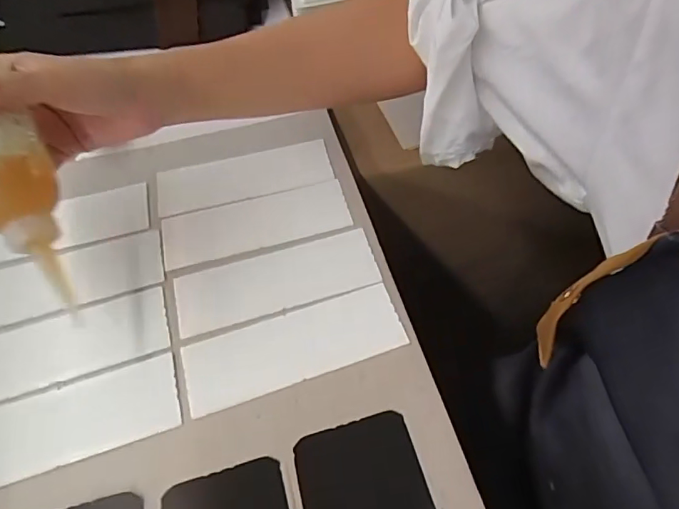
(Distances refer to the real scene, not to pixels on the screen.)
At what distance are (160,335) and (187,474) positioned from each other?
9.8cm

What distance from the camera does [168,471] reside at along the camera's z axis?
0.316 meters

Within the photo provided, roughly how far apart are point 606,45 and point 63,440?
1.270 feet

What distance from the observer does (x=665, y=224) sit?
0.797ft

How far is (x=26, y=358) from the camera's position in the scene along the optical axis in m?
0.362

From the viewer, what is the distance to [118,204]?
1.459ft

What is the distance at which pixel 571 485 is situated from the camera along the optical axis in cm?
38.1

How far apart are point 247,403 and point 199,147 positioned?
25.0 cm

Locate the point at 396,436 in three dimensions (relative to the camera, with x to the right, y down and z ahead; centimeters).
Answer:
(3.5, 11.2, 32.0)

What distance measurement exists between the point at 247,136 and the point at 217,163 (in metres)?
0.038

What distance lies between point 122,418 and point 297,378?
11.3 cm

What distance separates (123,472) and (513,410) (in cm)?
33.5

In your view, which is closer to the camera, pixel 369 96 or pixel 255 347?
pixel 255 347

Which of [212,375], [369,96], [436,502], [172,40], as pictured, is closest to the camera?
[436,502]

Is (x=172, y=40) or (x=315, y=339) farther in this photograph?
(x=172, y=40)

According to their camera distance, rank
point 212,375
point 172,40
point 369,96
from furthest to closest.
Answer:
point 172,40, point 369,96, point 212,375

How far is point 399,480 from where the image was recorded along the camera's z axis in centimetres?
30.6

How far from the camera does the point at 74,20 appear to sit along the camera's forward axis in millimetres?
554

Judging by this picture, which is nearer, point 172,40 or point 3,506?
point 3,506

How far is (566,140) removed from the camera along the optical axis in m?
0.309

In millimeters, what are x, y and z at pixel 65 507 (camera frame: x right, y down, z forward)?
(-158, 146, 309)

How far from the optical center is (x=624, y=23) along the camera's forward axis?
0.810 ft

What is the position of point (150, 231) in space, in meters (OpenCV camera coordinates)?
(-0.152, -0.019, 0.424)
